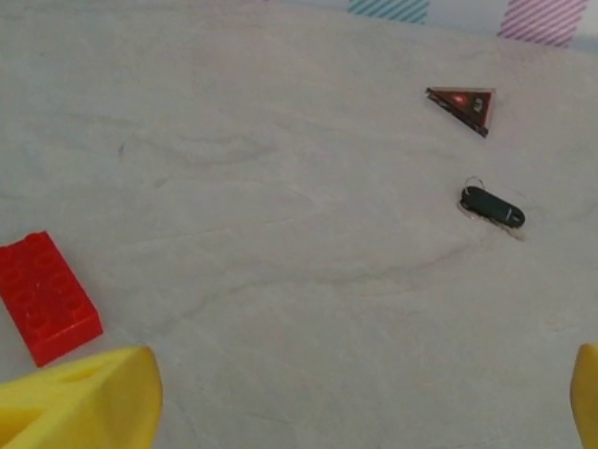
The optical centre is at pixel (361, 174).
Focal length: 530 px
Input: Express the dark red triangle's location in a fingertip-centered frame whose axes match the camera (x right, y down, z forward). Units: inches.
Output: (3.5, -3.8, 14.8)
